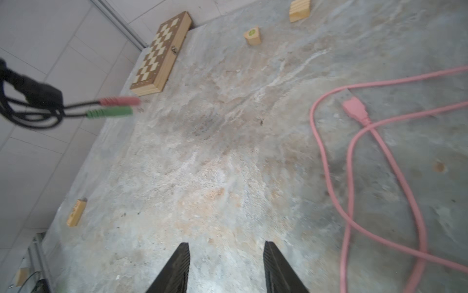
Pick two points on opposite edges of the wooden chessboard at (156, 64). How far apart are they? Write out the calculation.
True span ≈ 25.1 cm
Endpoints: (143, 95), (180, 13)
Span in pixels = √((180 − 143)² + (95 − 13)²) = 90 px
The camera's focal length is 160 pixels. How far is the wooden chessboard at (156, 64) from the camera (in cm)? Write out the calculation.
Depth = focal length × true span / span in pixels = 160 × 25.1 / 90 = 44.6 cm
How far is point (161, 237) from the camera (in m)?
0.270
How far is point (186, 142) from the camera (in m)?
0.320
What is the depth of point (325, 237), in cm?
16.3
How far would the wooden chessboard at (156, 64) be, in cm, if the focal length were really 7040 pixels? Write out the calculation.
Depth = focal length × true span / span in pixels = 7040 × 25.1 / 90 = 1963.4 cm
